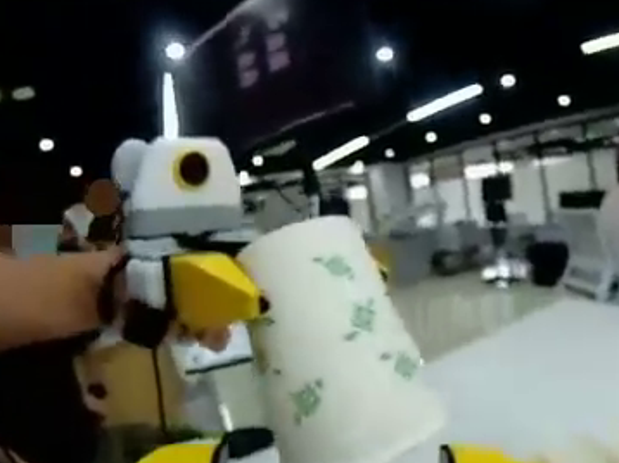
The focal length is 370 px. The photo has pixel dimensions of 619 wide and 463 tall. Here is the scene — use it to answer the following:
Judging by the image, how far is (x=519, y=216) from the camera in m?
4.680

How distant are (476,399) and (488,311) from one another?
3347 millimetres

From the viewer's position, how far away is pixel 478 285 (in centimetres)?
464.1

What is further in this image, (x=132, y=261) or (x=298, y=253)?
(x=132, y=261)

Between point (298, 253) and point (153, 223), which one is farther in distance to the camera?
point (153, 223)

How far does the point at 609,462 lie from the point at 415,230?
18.769ft

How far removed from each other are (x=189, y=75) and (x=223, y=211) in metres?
0.765

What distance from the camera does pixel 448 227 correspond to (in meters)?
5.517

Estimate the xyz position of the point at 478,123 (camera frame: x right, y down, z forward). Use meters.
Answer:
(2.606, -1.783, 5.188)

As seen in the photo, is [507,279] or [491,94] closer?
[507,279]

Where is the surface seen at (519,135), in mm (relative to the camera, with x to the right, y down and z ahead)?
(3166, -1582, 4843)

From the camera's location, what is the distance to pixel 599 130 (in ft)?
13.141

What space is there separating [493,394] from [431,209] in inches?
211.49

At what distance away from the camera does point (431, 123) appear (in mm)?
5600

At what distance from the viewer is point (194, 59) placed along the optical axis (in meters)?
0.825

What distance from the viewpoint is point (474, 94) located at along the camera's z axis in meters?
3.935

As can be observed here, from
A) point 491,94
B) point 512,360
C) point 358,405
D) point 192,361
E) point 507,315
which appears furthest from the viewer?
point 491,94

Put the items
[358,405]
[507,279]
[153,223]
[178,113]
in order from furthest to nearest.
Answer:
1. [507,279]
2. [178,113]
3. [153,223]
4. [358,405]

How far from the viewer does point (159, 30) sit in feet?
8.117

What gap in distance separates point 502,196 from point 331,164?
10.088 ft

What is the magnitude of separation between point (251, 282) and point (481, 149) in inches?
232.36

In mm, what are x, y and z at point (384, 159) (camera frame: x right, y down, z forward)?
(1245, -1226, 6005)

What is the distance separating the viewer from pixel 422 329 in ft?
10.965
